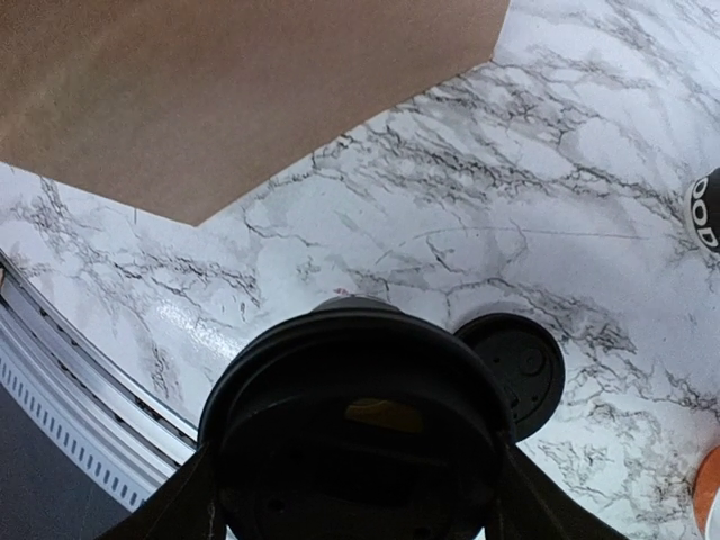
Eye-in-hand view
- How far does the surface at (403, 507) sit from the loose flat black lid at (509, 367)?
- approx. 161 millimeters
- How far does the surface at (19, 198) sit from the surface at (195, 494)?
- approx. 390 millimeters
- How far does the surface at (559, 28) sit from the surface at (546, 278)?
- approx. 211 millimeters
- How far does the surface at (638, 221) sit from the surface at (347, 372)?
- approx. 276 millimeters
- the surface at (546, 278) or the surface at (19, 198) nearer to camera
- the surface at (546, 278)
- Is the surface at (638, 221) set back farther from the camera than the surface at (195, 494)?
- yep
- What's the range from the camera to the loose flat black lid at (509, 367)?
- approx. 219 millimeters
- How far into the scene is the surface at (347, 372), counting from the camera?
- approx. 80 millimeters
